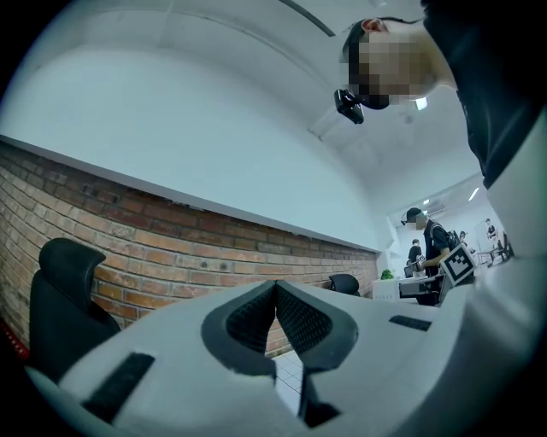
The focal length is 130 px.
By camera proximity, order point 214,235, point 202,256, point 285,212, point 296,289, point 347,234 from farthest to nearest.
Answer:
point 347,234, point 285,212, point 214,235, point 202,256, point 296,289

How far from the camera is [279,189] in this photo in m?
0.70

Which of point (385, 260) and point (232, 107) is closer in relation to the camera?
point (232, 107)

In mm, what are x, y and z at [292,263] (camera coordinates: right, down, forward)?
(124, 286, 763)

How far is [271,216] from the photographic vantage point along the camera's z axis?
59.7 centimetres

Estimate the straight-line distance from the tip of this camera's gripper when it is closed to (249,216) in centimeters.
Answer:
47.8

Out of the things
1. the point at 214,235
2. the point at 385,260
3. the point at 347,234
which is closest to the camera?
the point at 214,235

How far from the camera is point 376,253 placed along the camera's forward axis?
191.9cm

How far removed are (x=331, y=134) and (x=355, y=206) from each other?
1.01m

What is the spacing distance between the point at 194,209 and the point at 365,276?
197.7 centimetres

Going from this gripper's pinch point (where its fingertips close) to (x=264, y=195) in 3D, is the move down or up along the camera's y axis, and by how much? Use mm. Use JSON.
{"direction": "up", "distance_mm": 156}

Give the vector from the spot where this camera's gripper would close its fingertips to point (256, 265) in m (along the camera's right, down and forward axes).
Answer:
(-0.088, 0.190, 0.515)

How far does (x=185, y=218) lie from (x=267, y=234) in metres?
0.43

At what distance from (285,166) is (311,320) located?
83.9 centimetres

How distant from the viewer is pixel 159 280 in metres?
0.36

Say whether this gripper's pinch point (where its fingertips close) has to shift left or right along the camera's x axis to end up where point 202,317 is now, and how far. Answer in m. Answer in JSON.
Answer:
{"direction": "left", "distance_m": 0.045}

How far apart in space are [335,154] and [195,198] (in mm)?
1971

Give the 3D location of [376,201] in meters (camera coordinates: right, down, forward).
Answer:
(2.041, -0.301, 2.121)

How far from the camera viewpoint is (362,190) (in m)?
2.04

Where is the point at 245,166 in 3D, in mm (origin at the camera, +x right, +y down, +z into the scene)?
(-132, -249, 603)

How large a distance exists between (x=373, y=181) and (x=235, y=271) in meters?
3.00

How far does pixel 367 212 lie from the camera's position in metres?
1.75

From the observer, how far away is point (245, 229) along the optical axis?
654mm

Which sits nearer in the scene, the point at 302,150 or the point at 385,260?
the point at 302,150

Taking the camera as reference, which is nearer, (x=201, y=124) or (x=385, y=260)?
(x=201, y=124)

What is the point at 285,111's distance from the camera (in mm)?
1209

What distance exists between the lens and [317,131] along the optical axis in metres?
1.43
